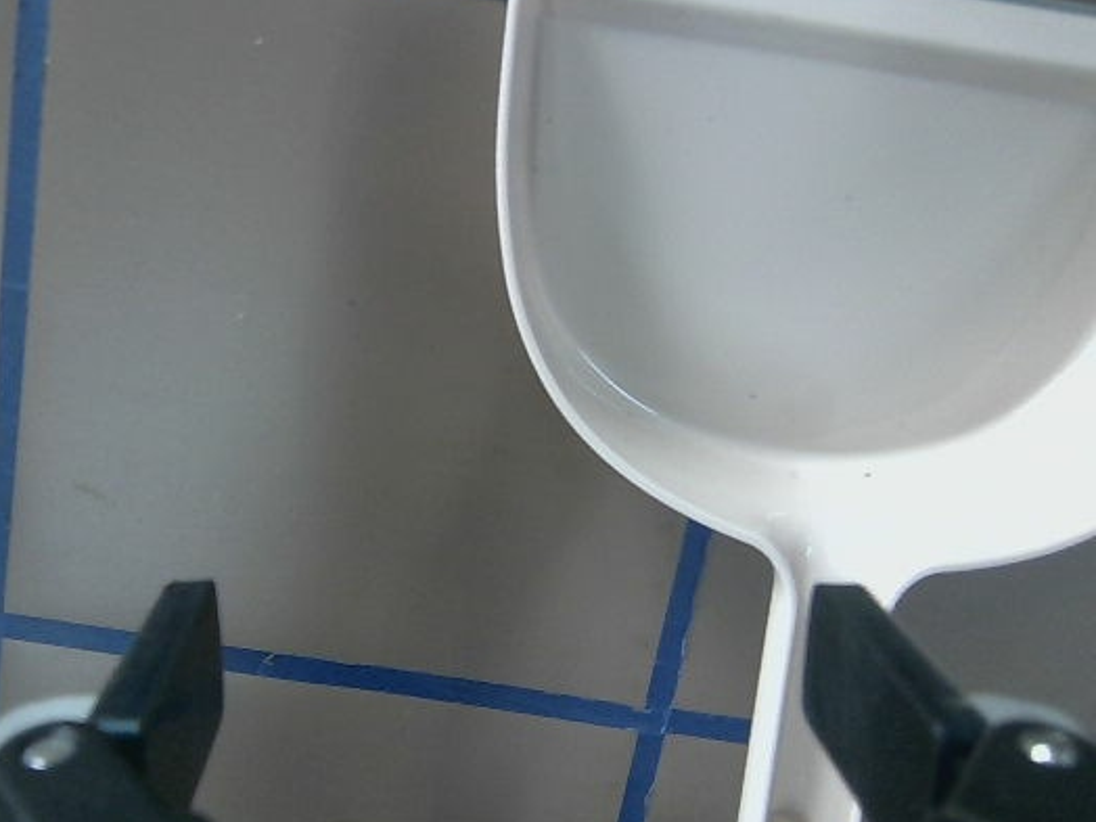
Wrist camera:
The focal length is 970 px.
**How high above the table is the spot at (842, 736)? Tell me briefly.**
It's 19.1 cm up.

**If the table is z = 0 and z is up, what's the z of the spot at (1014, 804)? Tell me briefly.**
Its height is 22.3 cm.

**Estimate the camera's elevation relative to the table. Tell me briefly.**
It's 30.8 cm up.

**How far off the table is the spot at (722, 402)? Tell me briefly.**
It's 0.0 cm up.

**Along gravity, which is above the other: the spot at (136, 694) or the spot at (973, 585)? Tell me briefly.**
The spot at (136, 694) is higher.

